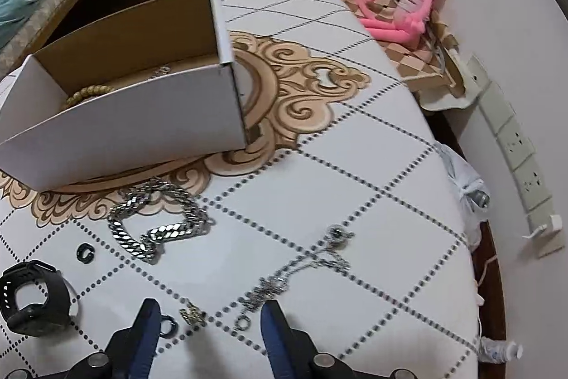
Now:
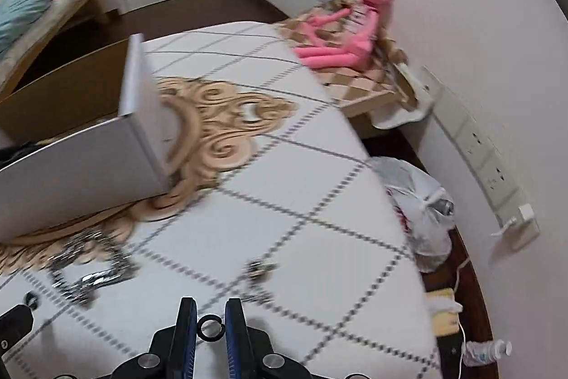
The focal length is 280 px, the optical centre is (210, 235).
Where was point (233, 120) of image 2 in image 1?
[308, 83]
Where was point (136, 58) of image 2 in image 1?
[218, 6]
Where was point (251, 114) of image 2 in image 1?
[326, 79]
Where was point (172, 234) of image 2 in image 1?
[250, 191]
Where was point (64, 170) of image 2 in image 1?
[140, 114]
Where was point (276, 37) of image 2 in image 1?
[342, 6]
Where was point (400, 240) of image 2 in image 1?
[460, 227]
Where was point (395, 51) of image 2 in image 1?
[446, 36]
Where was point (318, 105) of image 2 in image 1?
[390, 82]
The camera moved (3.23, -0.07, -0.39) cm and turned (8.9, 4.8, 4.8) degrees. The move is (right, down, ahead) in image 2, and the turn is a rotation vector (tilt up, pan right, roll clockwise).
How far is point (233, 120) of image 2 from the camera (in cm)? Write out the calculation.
Same point in image 1: (308, 83)
Lens distortion: too large to triangulate
Estimated depth ≈ 20.6 cm
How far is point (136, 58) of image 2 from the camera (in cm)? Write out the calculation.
Same point in image 1: (218, 6)
Lens distortion: too large to triangulate
Estimated depth ≈ 15.3 cm
